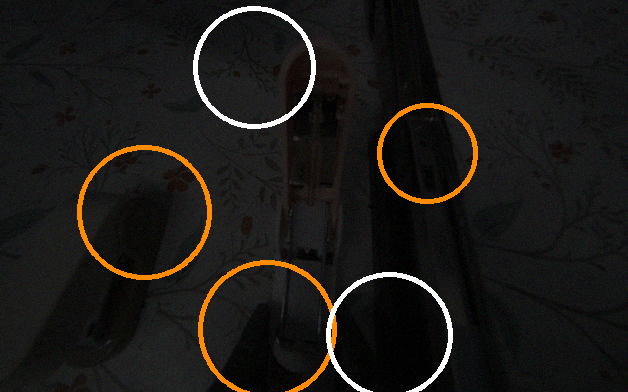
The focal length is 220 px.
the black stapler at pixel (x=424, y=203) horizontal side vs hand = right
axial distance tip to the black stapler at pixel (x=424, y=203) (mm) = 13
